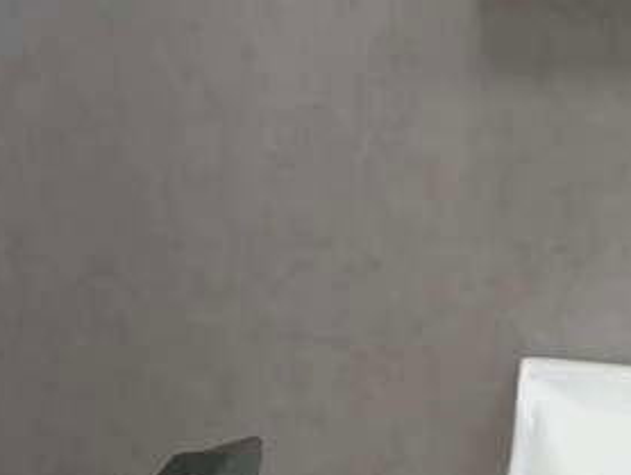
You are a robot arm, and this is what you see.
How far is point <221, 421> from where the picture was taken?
82.7 cm
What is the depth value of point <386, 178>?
75.4 cm
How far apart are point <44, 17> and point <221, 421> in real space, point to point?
38.5 cm
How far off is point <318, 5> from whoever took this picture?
73.9 cm
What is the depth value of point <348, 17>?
73.5 cm
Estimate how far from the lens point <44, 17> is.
80.0 cm
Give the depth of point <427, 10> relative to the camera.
71.7 cm
